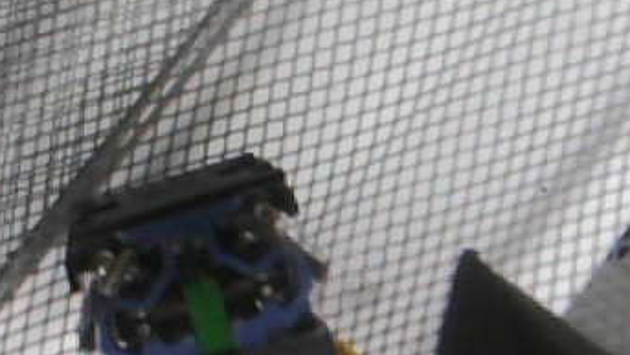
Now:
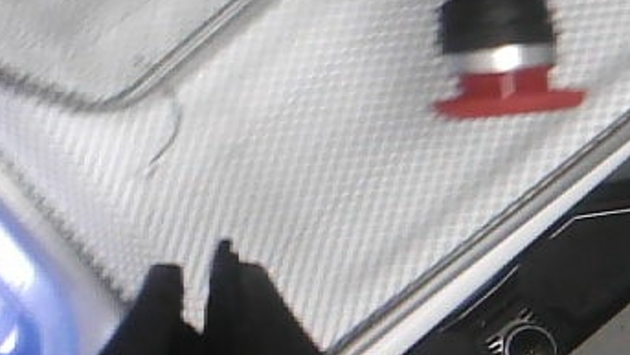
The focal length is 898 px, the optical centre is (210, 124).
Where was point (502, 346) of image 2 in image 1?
out of view
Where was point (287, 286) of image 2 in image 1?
out of view
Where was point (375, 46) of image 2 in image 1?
out of view
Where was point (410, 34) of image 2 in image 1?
hidden
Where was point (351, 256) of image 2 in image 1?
out of view
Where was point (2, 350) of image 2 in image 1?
out of view
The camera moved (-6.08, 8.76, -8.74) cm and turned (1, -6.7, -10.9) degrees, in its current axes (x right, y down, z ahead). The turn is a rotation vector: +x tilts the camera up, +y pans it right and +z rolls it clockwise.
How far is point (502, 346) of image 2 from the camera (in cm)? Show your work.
Same point in image 1: out of view, so can't triangulate
Estimated depth ≈ 93.7 cm
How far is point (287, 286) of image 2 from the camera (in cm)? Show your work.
Same point in image 1: out of view, so can't triangulate
Estimated depth ≈ 33.2 cm
